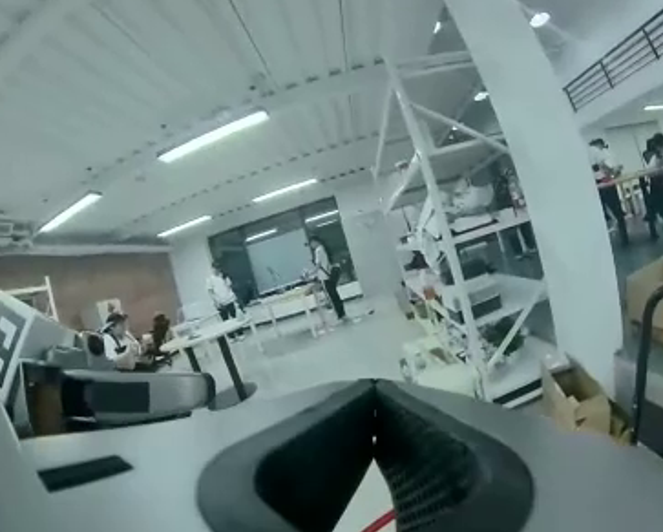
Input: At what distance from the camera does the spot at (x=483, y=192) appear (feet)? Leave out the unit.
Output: 4.1
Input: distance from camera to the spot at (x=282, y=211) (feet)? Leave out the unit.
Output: 17.1
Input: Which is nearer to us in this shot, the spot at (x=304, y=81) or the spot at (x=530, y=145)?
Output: spot at (x=530, y=145)
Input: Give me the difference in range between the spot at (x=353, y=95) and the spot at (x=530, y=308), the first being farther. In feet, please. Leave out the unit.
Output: 6.2
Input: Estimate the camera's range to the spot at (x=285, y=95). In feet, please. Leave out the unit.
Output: 8.6
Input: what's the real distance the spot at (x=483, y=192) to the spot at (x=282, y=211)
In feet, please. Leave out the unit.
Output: 14.3
